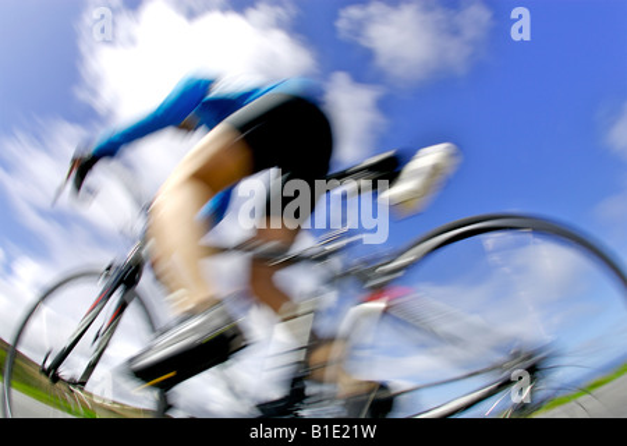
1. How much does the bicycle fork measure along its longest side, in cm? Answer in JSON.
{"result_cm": 42.6}
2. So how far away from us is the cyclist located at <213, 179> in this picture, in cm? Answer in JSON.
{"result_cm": 103.5}
